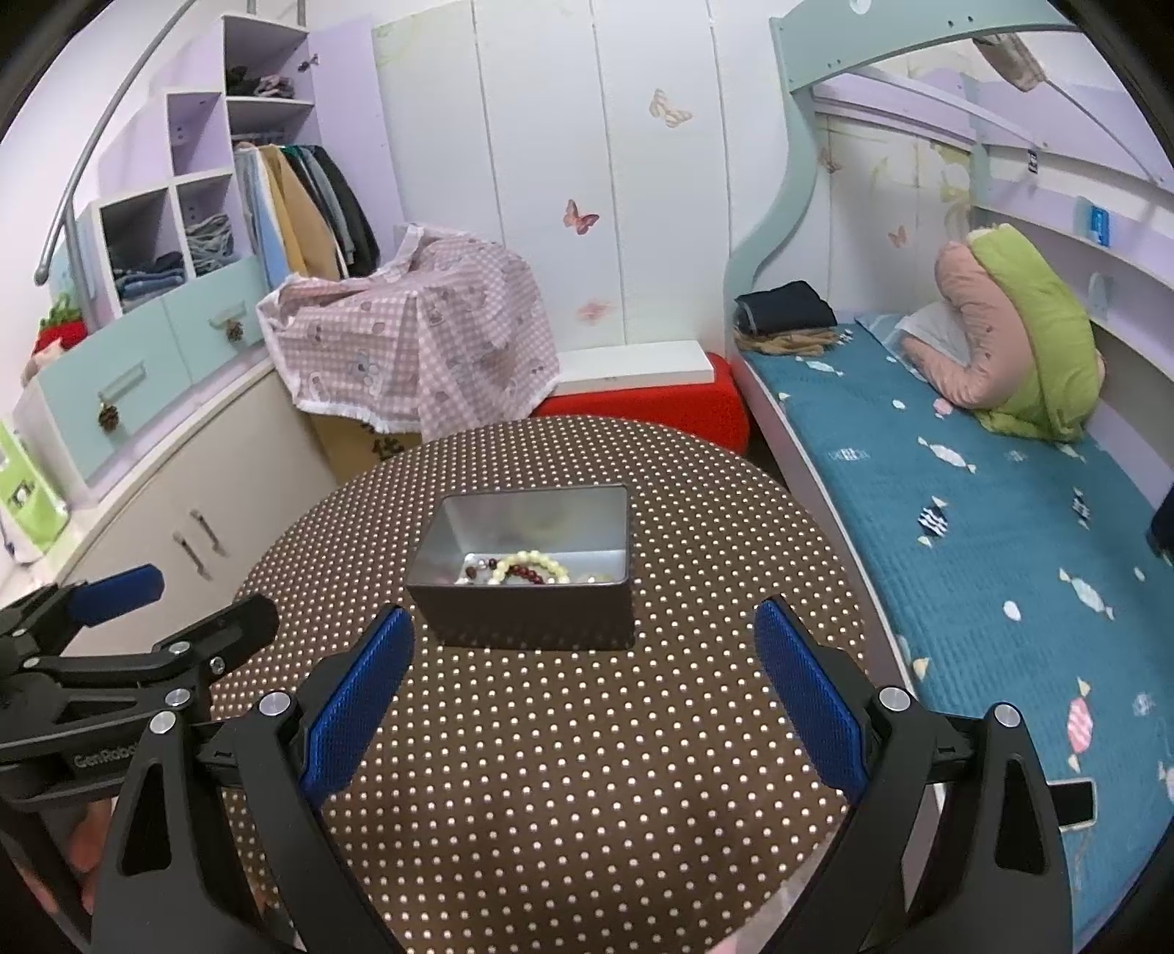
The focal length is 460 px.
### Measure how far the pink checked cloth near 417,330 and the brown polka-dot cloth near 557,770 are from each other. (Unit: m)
0.888 m

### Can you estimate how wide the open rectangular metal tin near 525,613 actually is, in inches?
4.6 in

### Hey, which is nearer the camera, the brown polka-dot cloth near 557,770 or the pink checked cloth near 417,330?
The brown polka-dot cloth

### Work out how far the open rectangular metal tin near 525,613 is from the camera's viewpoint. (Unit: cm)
27.3 cm

